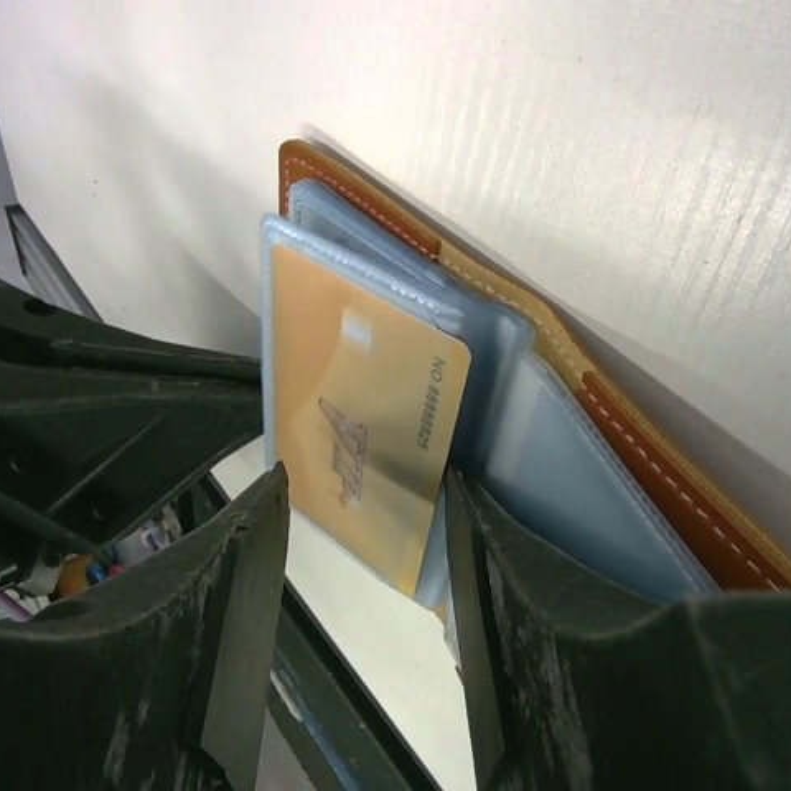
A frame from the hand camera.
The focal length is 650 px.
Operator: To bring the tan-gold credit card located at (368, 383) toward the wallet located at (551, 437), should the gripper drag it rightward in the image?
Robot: yes
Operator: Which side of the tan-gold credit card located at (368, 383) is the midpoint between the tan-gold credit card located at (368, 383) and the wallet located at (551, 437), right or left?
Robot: right
